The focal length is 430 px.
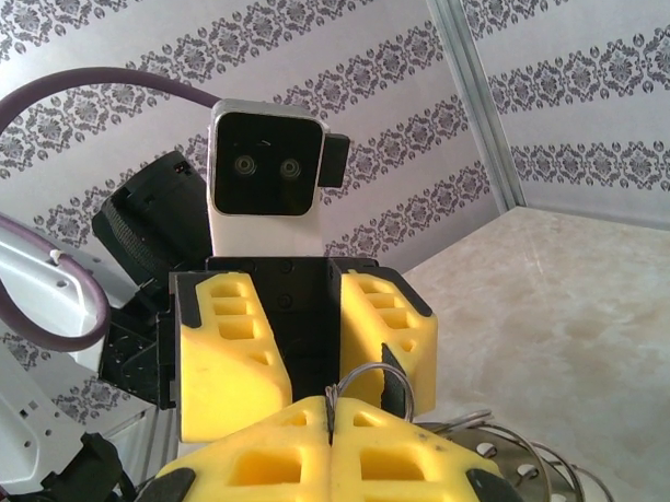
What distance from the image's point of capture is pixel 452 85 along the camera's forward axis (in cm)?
79.2

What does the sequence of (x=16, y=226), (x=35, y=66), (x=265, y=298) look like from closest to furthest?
(x=265, y=298)
(x=16, y=226)
(x=35, y=66)

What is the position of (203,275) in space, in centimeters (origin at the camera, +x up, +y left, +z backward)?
(-0.9, 4.7, -15.3)

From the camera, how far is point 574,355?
436mm

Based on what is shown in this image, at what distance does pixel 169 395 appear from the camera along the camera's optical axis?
0.18 meters

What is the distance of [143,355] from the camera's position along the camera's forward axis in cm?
26.3

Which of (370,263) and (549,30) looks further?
(549,30)

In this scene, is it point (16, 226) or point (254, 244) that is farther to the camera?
point (16, 226)

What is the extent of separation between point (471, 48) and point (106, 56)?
1.948ft

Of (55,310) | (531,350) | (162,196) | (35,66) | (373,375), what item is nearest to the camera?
(373,375)

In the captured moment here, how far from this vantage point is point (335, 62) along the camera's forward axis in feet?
2.39

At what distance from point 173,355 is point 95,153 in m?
0.60

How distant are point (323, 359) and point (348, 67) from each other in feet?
2.15

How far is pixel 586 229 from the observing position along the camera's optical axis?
641mm

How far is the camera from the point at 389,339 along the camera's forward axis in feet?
0.43

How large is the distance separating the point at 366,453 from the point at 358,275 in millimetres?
104

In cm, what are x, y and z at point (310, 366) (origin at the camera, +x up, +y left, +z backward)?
(-5.1, 1.1, -18.8)

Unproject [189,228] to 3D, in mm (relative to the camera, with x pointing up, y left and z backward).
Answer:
(13, 79, -235)

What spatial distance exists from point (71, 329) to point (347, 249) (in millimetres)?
567

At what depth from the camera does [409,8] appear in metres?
0.74

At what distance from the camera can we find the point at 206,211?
0.24m

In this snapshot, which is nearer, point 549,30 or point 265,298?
point 265,298

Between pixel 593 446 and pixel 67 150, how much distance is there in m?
0.75
